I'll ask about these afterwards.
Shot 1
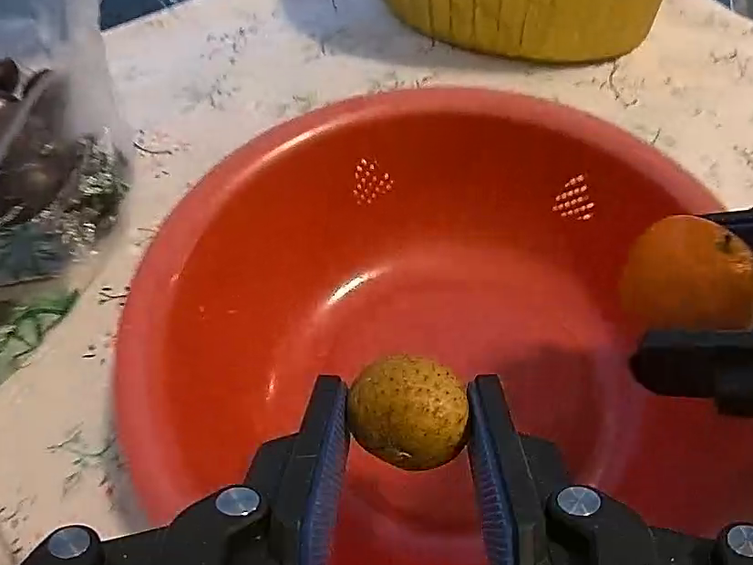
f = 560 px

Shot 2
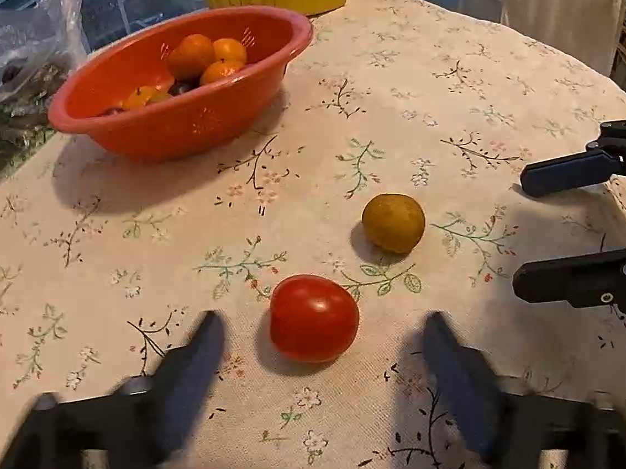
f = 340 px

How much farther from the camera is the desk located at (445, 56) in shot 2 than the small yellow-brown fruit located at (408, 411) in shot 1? 17.8 centimeters
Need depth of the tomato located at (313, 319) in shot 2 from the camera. 10.7 centimeters
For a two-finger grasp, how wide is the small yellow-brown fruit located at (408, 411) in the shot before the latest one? 2.5 centimeters
